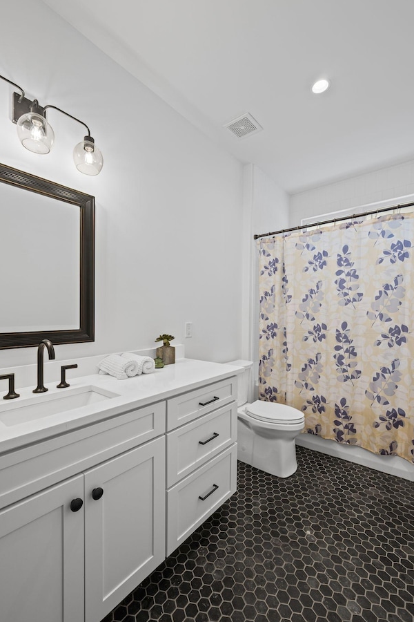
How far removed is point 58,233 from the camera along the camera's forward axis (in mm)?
1408

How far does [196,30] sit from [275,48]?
450 millimetres

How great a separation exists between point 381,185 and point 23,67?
2984mm

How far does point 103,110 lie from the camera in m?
1.60

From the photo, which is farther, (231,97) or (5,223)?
(231,97)

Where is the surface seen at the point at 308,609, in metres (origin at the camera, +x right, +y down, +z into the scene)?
(0.40, 1.19, 1.17)

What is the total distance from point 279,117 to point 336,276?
4.22 ft

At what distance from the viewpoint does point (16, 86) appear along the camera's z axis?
118cm

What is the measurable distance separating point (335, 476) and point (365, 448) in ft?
1.17

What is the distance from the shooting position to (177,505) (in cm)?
131

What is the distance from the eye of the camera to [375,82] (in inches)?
71.8

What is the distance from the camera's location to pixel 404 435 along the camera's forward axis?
2107 millimetres

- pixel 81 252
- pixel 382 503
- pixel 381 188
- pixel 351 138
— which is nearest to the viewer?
pixel 81 252

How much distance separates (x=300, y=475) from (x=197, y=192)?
2.26 meters

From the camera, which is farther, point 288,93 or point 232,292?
point 232,292

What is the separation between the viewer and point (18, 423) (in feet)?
3.62

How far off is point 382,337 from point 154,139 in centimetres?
215

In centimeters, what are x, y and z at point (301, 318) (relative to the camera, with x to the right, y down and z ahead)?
(83, 6, 256)

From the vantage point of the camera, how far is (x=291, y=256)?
2605mm

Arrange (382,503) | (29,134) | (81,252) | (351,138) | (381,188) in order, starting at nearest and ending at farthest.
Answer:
(29,134)
(81,252)
(382,503)
(351,138)
(381,188)

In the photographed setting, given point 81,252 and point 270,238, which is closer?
point 81,252

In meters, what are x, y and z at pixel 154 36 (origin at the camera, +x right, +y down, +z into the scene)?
(-0.29, -1.48, 1.54)

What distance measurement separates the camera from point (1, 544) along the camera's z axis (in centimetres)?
77
